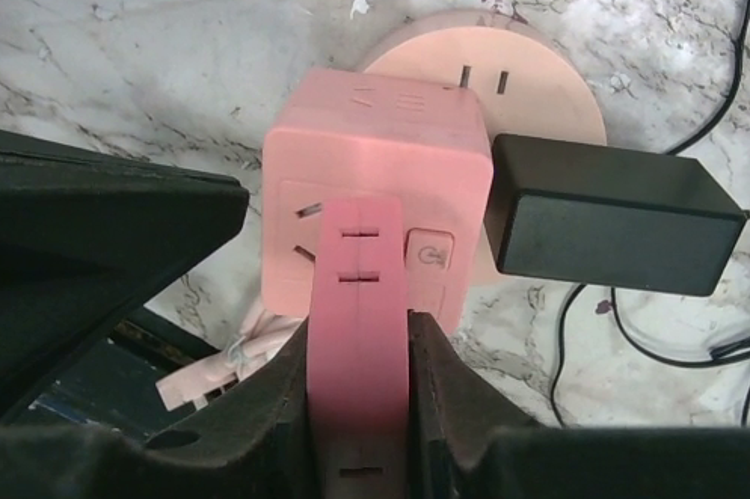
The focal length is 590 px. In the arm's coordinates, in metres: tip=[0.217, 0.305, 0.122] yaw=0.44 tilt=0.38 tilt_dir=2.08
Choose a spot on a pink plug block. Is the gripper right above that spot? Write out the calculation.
Pink plug block: at (358, 367)
Spot straight below the gripper: (378, 324)
Offset right in the picture ≈ 0.000 m
Offset up in the picture ≈ 0.021 m (as if seen from straight overhead; perspective puts the point's pixel below the landing spot)
Picture right, in the arm's axes = (cos(yaw), sin(yaw)) = (cos(0.44), sin(0.44)) = (0.905, 0.426)
Picture up, in the arm's axes = (-sin(yaw), cos(yaw)) = (-0.426, 0.905)
Move = offset right × picture right + offset up × picture up = 0.000 × (0.905, 0.426) + 0.021 × (-0.426, 0.905) = (-0.009, 0.019) m
Target = tip + move = (0.217, 0.305) + (-0.009, 0.019) = (0.208, 0.324) m
Length of the move = √((-0.009)² + 0.019²) = 0.021 m
Lined up (within 0.02 m)? 0.021 ≥ 0.02, so no
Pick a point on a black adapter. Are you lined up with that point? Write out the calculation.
Black adapter: at (580, 213)
Spot straight below the gripper: (378, 324)
Offset right in the picture ≈ 0.057 m
Offset up in the picture ≈ 0.015 m
Picture right, in the arm's axes = (cos(yaw), sin(yaw)) = (cos(0.44), sin(0.44)) = (0.905, 0.426)
Picture up, in the arm's axes = (-sin(yaw), cos(yaw)) = (-0.426, 0.905)
Move = offset right × picture right + offset up × picture up = 0.057 × (0.905, 0.426) + 0.015 × (-0.426, 0.905) = (0.045, 0.038) m
Target = tip + move = (0.217, 0.305) + (0.045, 0.038) = (0.262, 0.343) m
Length of the move = √(0.045² + 0.038²) = 0.059 m
Lined up (within 0.02 m)? 0.059 ≥ 0.02, so no
